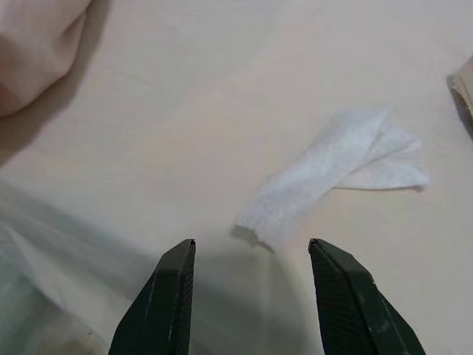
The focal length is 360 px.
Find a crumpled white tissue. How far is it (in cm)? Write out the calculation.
Pixel: (331, 173)
Opposite edges: (243, 209), (413, 136)
Size in the image = sqrt((413 - 243)**2 + (209 - 136)**2) = 185 px
Real size ~ 10.3 cm
Depth = focal length * real size / size in the image = 360 * 10.3 / 185 = 20.0 cm
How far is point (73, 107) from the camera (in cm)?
24.7
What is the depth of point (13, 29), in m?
0.19
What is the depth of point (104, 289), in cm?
30.1
